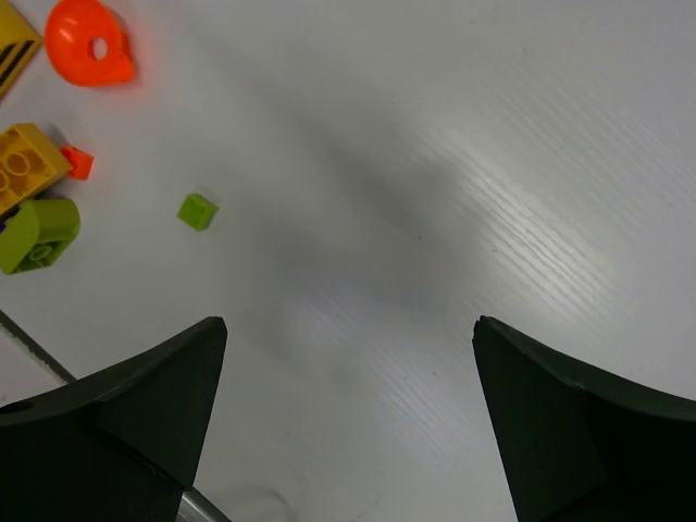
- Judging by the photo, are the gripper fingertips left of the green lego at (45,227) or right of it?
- Right.
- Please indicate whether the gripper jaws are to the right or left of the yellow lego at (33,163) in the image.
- Right.
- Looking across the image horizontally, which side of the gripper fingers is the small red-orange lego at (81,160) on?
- Left.
